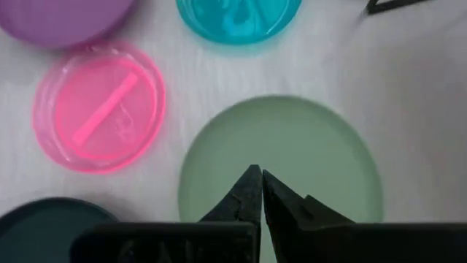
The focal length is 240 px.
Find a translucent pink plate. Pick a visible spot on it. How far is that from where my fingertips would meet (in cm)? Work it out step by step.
Where the fingertips would meet: at (258, 173), depth ≈ 10.9 cm
Translucent pink plate: at (99, 106), depth ≈ 28.1 cm
Ahead = object depth - fingertip depth = 28.1 - 10.9 = 17.2 cm
Right of the fingertips ≈ -17.2 cm
Down from the fingertips ≈ -5.0 cm
Straight-line distance = √(ahead² + right² + down²) = √(17.2² + (-17.2)² + (-5.0)²) = 24.8 cm
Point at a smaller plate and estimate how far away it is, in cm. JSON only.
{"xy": [41, 227], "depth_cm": 24.6}
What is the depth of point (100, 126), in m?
0.276
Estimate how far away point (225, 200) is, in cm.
7.2
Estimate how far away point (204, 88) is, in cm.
27.8
